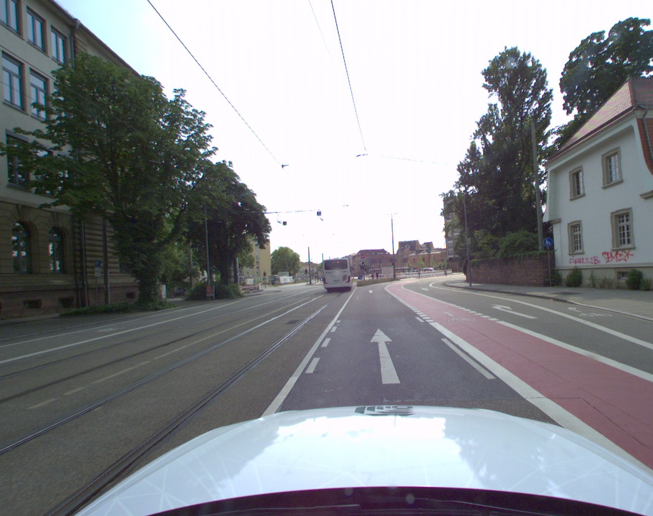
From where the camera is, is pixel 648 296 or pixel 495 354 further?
pixel 648 296

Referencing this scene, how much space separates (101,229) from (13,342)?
54.8ft

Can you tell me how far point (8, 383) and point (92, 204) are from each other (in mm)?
16041

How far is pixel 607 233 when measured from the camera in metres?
16.5

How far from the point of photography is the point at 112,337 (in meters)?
12.4

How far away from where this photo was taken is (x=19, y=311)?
72.6ft

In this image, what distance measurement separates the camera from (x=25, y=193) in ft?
77.0

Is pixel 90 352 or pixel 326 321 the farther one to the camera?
pixel 326 321

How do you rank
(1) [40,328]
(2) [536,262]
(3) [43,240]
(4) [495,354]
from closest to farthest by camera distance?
1. (4) [495,354]
2. (1) [40,328]
3. (2) [536,262]
4. (3) [43,240]

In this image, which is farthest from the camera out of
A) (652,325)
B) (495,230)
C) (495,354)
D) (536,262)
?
(495,230)

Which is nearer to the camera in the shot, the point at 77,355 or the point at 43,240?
the point at 77,355

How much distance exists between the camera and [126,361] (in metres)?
7.89

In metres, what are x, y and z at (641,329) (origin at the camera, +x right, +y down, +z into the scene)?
(7.13, 1.59, 7.00)

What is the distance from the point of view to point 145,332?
514 inches

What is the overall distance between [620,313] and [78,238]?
30.5m

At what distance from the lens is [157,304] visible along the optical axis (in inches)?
940

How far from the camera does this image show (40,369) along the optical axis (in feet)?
26.2

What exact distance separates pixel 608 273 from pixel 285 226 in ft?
69.3

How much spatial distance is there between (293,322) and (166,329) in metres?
4.63

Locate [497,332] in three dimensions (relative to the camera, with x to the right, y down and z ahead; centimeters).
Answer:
(401, 172, 771)

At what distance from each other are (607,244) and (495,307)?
9266 mm

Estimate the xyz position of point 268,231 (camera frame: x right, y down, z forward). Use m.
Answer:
(-5.44, -2.50, 37.03)

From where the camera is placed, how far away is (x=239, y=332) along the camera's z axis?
35.5 ft
